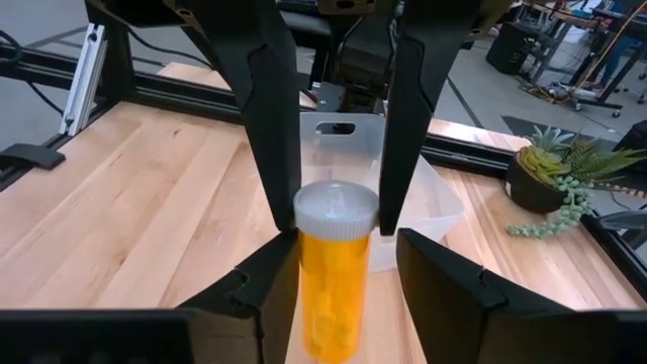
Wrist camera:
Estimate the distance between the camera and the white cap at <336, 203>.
About 9.9 centimetres.

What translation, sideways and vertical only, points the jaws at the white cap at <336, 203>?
Left 0.6 centimetres; up 1.6 centimetres.

